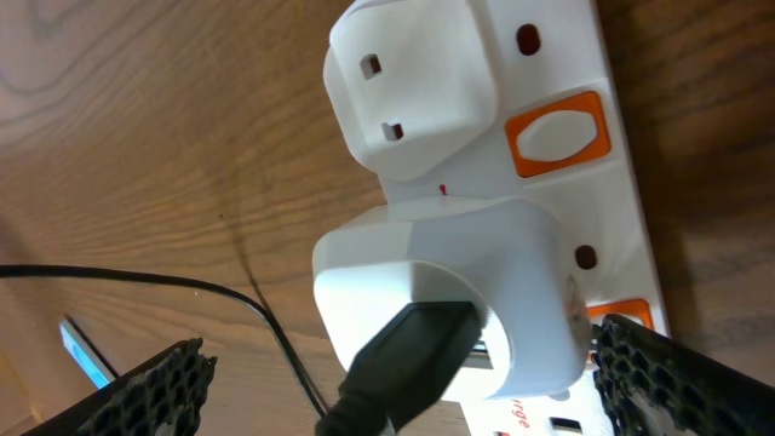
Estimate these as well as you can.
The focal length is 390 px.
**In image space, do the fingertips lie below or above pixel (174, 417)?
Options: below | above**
above

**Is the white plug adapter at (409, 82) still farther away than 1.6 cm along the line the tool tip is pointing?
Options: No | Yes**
Yes

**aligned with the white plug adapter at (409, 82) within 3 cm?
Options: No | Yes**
No

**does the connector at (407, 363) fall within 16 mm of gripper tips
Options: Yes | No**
No

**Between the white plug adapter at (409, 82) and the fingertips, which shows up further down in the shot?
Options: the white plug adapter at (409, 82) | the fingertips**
the fingertips

